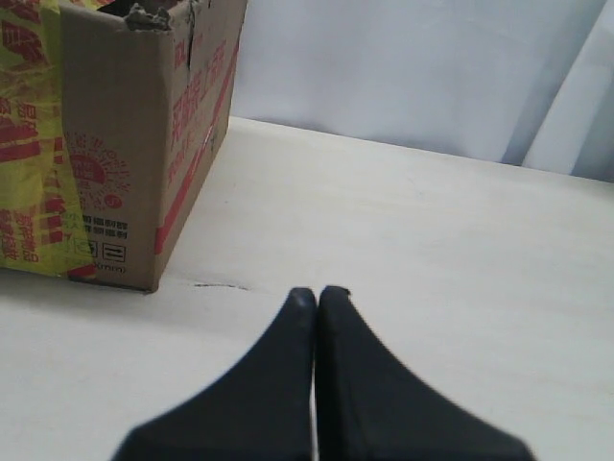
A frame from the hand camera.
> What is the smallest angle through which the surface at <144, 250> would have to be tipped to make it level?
90 degrees
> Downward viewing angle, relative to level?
35 degrees
